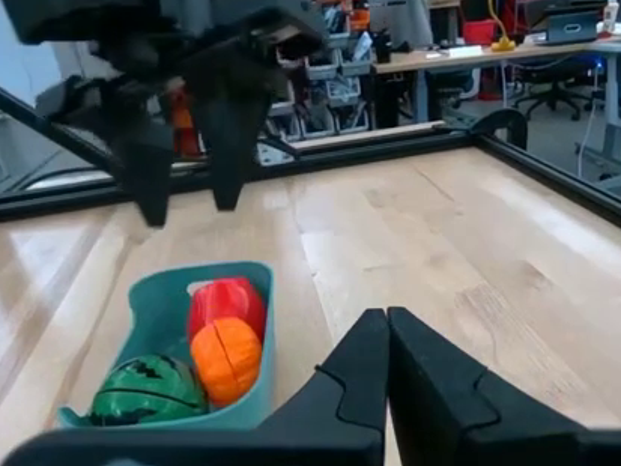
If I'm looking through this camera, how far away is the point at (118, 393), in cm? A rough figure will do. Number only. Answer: 25
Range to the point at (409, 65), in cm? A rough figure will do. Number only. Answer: 216
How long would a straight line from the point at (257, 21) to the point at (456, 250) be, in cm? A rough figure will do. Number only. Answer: 30
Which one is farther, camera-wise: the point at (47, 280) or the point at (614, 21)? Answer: point at (614, 21)
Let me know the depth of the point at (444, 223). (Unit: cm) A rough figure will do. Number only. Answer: 51
